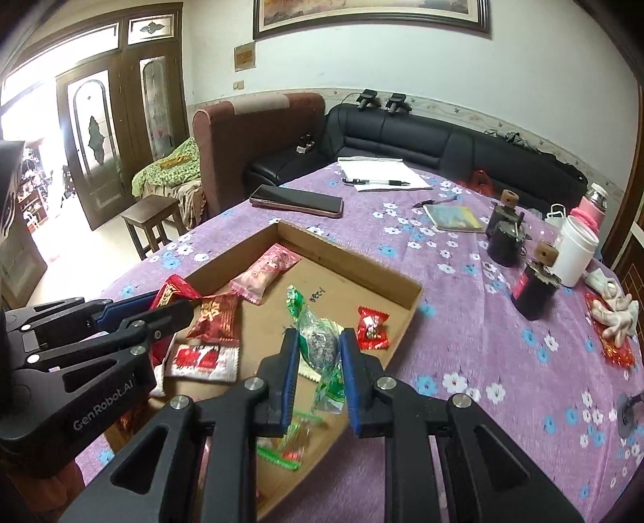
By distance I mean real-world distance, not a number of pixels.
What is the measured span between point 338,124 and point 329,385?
1.630 m

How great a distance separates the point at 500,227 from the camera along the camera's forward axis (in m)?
0.308

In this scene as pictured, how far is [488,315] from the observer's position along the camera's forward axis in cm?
24.5

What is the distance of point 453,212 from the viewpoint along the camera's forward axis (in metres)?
0.415

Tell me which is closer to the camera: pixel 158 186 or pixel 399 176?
pixel 399 176

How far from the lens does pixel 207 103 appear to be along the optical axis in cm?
220.0

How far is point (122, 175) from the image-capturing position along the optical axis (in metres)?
2.059

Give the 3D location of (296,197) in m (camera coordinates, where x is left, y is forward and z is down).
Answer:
(0.043, 0.425, -0.130)

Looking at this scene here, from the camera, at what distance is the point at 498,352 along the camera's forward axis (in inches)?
8.22

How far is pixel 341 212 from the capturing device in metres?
0.404

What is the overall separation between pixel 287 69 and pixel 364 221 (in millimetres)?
1990

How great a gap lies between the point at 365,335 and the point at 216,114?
4.143 feet

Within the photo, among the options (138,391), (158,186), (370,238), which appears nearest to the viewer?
(138,391)

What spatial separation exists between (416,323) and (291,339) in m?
0.184

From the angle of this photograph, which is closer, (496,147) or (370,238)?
(370,238)

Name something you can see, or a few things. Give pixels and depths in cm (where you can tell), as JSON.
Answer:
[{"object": "white cup", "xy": [574, 256]}, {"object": "clear green-ended candy", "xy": [318, 342]}, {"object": "shallow cardboard box", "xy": [346, 258], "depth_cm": 27.9}, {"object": "red snack bar", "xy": [171, 291], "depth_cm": 14.1}]

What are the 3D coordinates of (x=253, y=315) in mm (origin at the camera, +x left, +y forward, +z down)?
(70, 248, 46)

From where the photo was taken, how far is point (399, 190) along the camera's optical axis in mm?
500
